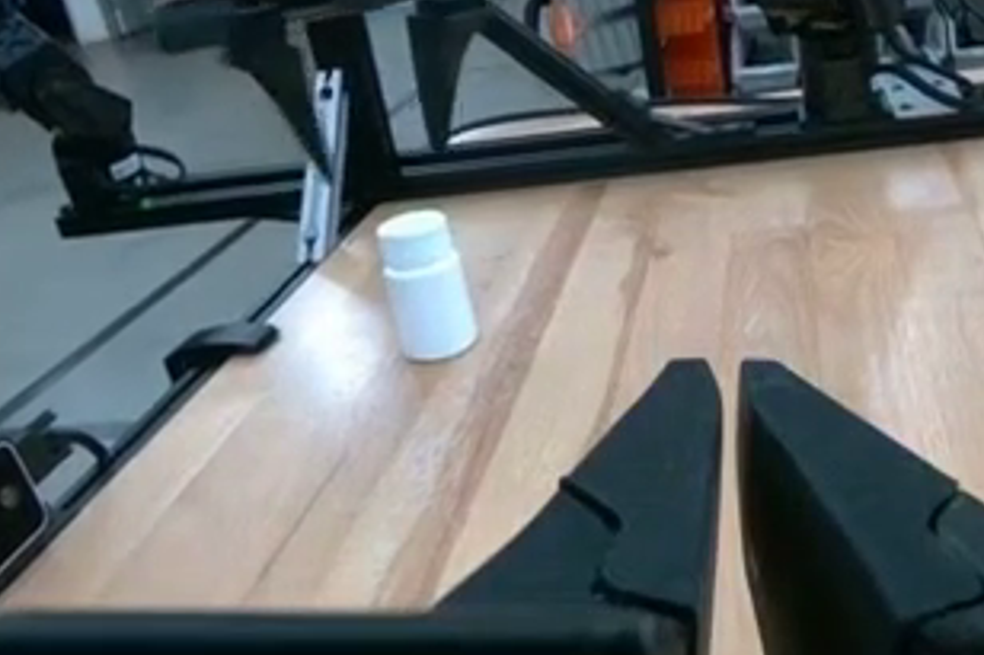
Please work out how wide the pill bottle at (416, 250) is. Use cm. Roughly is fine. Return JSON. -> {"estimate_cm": 4}
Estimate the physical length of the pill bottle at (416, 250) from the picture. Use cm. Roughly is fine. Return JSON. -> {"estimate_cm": 8}
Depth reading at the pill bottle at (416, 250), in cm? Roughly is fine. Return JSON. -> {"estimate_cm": 52}
